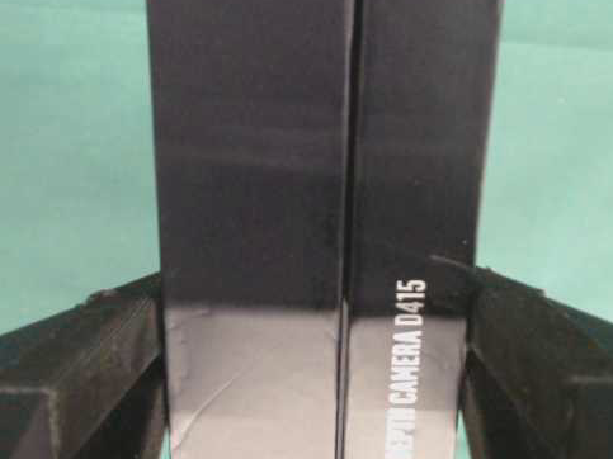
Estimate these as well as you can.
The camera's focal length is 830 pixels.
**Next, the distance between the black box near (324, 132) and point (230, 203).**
I'd say 0.018 meters.

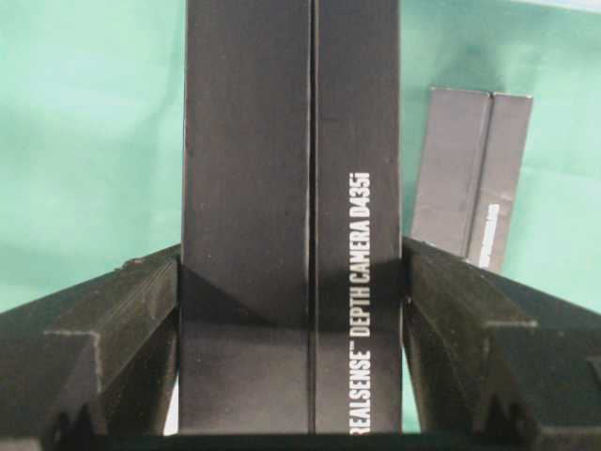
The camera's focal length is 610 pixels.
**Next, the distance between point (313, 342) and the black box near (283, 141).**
I'd say 0.047 meters.

